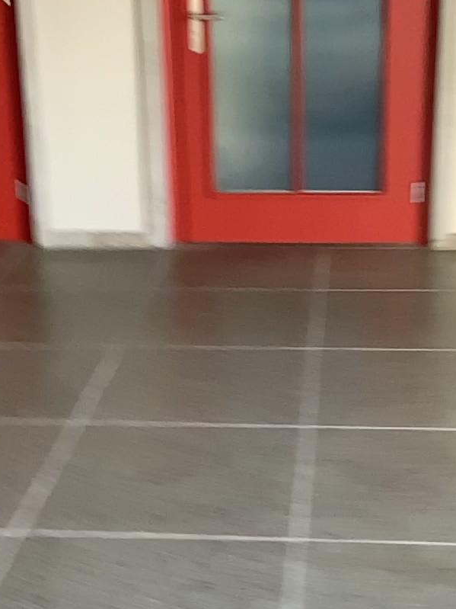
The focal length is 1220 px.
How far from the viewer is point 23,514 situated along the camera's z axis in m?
3.06

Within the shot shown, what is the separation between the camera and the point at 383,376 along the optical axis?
387 cm

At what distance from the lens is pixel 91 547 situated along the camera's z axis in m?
2.88

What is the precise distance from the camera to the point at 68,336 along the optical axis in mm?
4339

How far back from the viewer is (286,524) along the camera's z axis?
2.97m

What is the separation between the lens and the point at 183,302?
470cm
